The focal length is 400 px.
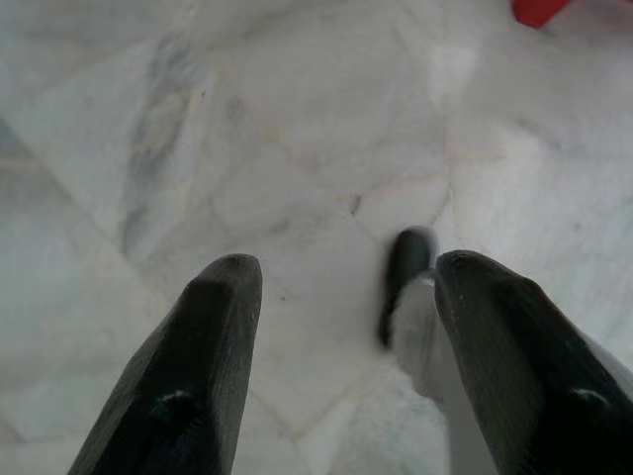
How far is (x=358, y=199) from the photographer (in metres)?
0.66

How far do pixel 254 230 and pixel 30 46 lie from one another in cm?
56.6

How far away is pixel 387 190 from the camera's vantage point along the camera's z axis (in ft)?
2.17

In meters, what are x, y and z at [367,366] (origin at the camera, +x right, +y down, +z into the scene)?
(0.079, 0.212, 0.648)

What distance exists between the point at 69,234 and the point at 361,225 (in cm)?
49.4

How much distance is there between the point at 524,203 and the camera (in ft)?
2.15

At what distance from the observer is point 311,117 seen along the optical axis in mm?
674

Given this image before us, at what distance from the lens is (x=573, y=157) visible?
2.168ft

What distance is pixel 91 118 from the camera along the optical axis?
0.70m

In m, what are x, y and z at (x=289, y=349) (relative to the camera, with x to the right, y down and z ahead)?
(-0.048, 0.186, 0.653)

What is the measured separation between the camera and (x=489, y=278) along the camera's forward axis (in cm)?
8.0

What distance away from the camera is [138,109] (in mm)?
691

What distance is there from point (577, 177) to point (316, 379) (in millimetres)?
543

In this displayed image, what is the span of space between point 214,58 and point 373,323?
1.715ft

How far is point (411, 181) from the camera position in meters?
0.66

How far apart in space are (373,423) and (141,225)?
503 mm

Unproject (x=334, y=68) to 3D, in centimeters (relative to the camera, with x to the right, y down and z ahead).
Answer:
(2.8, -28.3, 68.0)

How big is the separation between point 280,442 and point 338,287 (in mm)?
269
